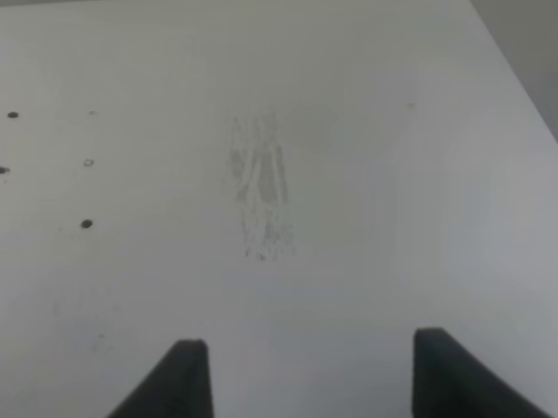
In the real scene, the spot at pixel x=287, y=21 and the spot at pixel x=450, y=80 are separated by 18.9 cm, point to point.
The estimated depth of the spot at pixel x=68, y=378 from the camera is 36.8 cm.
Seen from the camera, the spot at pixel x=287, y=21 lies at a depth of 63.3 cm.
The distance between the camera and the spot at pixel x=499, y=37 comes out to 68.0 cm.
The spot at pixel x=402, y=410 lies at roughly 35.3 cm from the camera.
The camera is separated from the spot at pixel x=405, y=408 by 35.4 cm.
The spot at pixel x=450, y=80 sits 56.4 cm from the camera.
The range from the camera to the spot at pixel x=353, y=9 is 64.8 cm.
